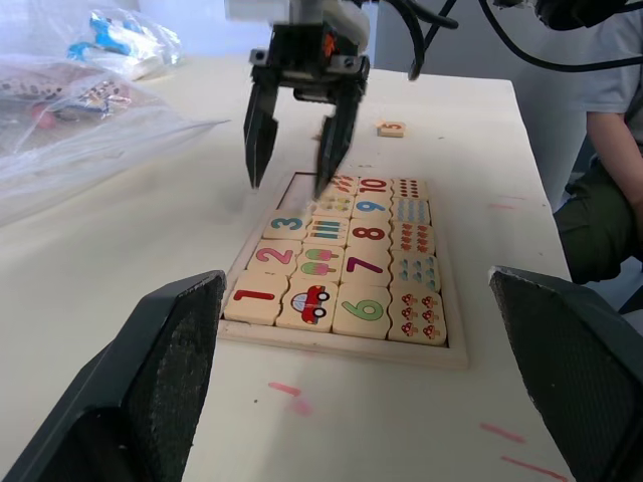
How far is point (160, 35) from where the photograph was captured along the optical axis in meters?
0.688

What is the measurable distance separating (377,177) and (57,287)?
0.244 metres

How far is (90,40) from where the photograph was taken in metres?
0.624

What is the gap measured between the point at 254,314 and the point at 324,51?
0.559 ft

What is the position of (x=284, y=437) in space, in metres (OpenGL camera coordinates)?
(-0.015, -0.079, -0.157)

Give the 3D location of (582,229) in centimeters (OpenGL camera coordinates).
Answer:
(55.7, 1.5, -84.6)

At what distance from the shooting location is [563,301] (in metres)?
0.074

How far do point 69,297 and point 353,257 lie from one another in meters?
0.163

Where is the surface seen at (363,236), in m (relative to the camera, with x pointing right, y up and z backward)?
(0.028, 0.000, -0.267)

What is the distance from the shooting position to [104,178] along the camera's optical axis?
0.334 meters

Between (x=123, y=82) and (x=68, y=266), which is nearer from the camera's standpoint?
(x=68, y=266)

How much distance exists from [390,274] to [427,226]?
2.41 inches

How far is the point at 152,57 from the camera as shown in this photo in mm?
653

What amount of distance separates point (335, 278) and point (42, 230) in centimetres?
20.7

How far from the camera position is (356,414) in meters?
0.166

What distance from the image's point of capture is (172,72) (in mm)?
703

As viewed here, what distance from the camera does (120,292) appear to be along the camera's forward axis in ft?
0.735

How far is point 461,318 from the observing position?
21.2 centimetres

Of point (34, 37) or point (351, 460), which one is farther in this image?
point (34, 37)

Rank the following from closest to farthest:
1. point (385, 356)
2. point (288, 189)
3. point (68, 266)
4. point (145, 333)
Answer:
point (145, 333), point (385, 356), point (68, 266), point (288, 189)

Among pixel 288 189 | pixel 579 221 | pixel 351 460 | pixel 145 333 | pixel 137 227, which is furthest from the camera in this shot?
pixel 579 221

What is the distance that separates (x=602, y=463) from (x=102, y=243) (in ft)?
0.913

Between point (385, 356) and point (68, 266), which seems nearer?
point (385, 356)
